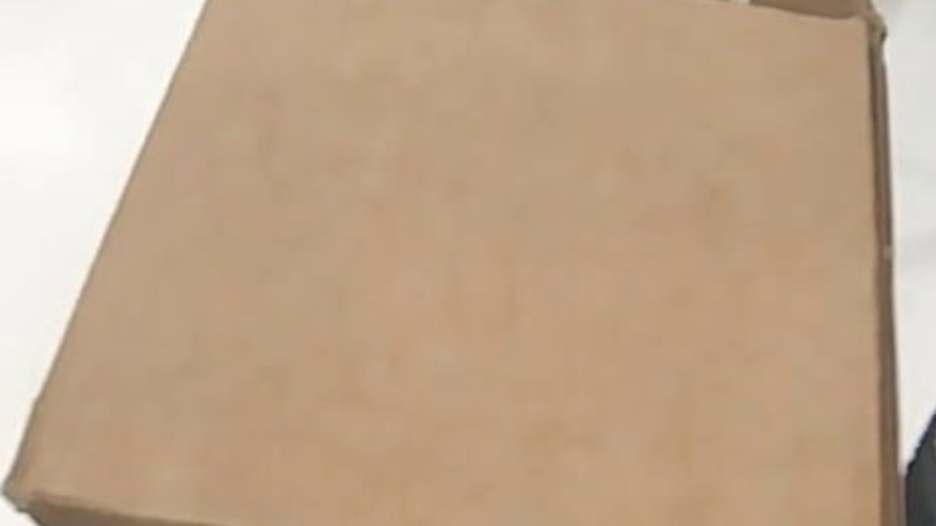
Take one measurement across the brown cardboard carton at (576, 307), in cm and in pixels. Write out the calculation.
Physical size ~ 8.3 cm
Edges: (106, 233), (890, 357)
Size in pixels = sqrt((890 - 106)**2 + (357 - 233)**2) = 794 px
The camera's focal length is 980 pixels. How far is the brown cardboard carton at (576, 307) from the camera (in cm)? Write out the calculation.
Depth = focal length * physical size / size in pixels = 980 * 8.3 / 794 = 10.2 cm
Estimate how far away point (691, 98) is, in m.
0.114
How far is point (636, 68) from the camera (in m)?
0.117
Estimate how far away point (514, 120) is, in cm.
11.3
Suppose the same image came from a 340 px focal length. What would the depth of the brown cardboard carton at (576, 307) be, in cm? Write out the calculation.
Depth = focal length * physical size / size in pixels = 340 * 8.3 / 794 = 3.6 cm
